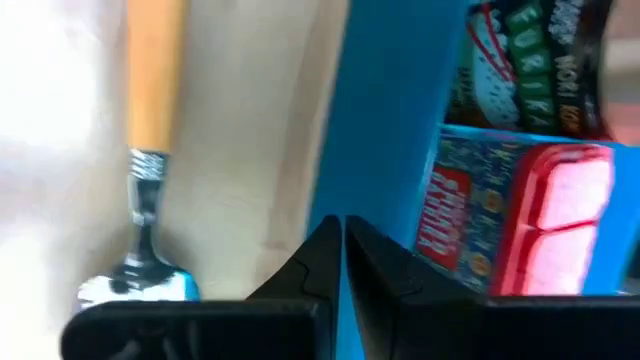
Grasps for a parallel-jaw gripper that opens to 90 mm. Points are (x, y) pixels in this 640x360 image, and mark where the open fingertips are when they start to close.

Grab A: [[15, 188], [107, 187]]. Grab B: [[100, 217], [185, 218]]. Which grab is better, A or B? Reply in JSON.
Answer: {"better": "B", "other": "misses"}

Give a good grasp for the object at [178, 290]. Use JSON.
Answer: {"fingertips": [[94, 212], [189, 209]]}

